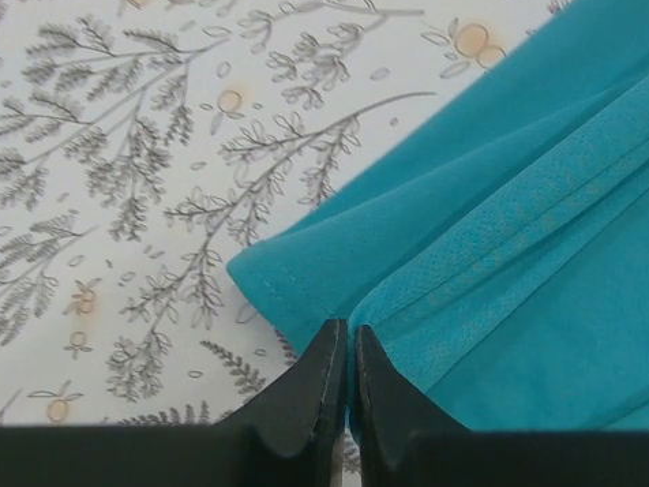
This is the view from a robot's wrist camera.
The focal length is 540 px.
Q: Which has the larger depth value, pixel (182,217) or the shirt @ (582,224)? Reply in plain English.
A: Pixel (182,217) is further away.
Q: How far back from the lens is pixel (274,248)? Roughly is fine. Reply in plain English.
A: Close to 19 cm.
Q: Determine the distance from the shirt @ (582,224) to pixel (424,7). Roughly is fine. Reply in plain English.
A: Just about 10 cm.
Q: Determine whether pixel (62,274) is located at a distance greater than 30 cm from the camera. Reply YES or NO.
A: NO
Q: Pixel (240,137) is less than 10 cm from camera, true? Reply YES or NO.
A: NO
